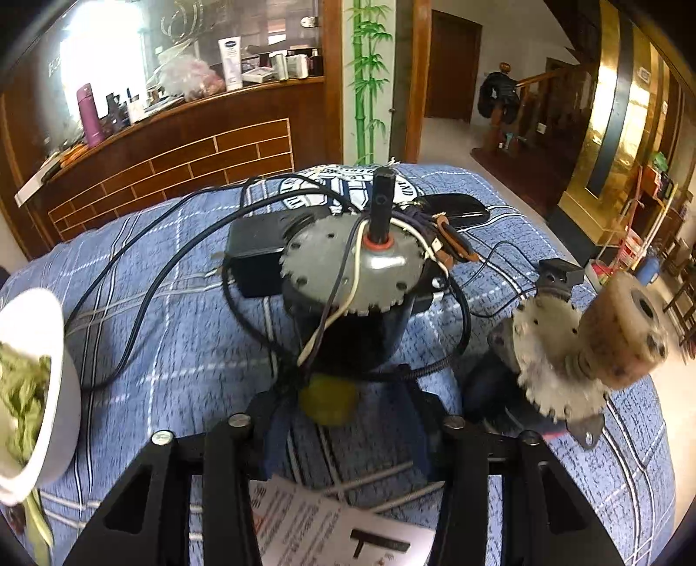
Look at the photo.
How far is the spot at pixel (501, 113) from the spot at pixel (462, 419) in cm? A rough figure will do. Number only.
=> 322
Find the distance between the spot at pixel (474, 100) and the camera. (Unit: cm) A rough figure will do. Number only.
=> 282
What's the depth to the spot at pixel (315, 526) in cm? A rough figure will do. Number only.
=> 8
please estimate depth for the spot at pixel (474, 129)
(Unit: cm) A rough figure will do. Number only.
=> 317
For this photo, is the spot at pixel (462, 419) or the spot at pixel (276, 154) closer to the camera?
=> spot at pixel (462, 419)
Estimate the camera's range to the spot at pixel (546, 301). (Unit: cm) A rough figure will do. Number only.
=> 9
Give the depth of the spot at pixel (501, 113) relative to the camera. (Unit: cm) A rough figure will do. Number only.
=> 196
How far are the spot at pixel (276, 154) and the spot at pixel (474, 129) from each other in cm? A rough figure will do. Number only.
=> 405
